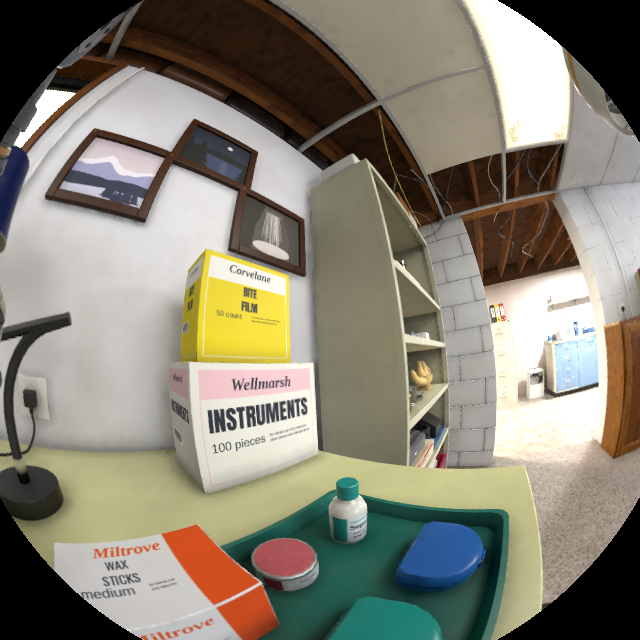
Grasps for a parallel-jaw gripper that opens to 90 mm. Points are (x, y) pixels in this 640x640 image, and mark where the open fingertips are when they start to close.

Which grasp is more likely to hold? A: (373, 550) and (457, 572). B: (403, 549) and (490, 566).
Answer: B

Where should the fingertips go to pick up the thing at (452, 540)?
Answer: [[398, 556], [493, 562]]

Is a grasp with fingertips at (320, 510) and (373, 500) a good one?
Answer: Yes

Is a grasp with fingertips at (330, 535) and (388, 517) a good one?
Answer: No

